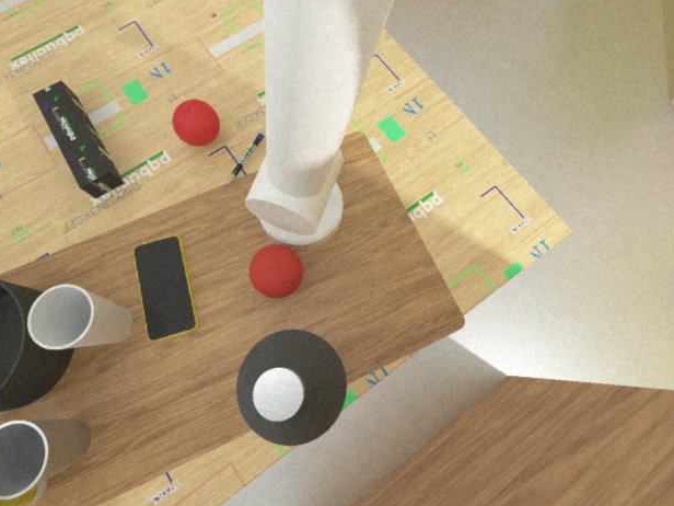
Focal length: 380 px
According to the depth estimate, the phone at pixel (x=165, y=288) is 54.9 cm from the camera.
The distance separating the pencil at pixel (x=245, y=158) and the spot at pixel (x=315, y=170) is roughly 26.9 cm.
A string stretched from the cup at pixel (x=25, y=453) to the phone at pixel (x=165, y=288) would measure 24.9 cm.
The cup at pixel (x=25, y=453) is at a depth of 46.2 cm.
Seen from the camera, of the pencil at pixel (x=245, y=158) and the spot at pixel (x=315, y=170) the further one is the pencil at pixel (x=245, y=158).
